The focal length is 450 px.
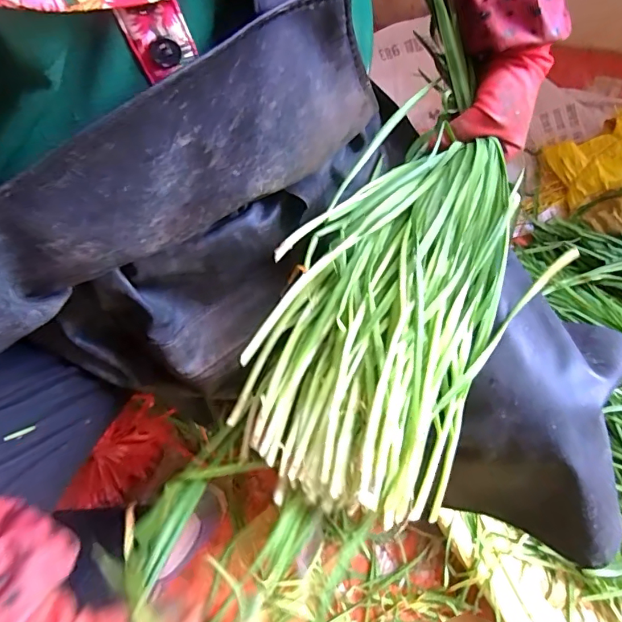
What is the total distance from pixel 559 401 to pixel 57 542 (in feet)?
1.090

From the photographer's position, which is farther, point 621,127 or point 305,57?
point 621,127

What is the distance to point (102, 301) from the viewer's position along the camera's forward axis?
0.334 meters

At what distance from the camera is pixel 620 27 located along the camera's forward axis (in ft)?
2.315

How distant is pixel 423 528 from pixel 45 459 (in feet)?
1.608

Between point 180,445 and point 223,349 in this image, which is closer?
point 223,349

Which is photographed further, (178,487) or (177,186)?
(178,487)

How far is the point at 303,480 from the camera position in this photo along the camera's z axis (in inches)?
12.15

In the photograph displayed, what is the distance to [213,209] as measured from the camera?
0.845 ft

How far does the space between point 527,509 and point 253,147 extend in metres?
0.372

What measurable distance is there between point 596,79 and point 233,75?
0.933 metres

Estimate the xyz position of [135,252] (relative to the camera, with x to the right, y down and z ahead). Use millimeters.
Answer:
(-96, -35, 266)

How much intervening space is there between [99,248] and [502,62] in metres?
0.334

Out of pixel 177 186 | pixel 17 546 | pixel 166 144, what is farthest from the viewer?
pixel 17 546

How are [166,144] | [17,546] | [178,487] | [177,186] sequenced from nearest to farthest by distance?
[166,144]
[177,186]
[17,546]
[178,487]

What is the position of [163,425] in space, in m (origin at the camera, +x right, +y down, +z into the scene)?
(-0.224, 0.174, 0.764)

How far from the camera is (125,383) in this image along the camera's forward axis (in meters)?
0.411

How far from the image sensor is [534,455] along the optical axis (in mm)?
319

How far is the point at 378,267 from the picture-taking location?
0.317 metres

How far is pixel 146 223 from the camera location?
0.815ft

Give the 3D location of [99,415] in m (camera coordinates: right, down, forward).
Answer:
(-0.182, 0.088, 0.436)

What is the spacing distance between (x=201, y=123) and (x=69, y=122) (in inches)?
2.14

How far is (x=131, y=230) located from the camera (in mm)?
245
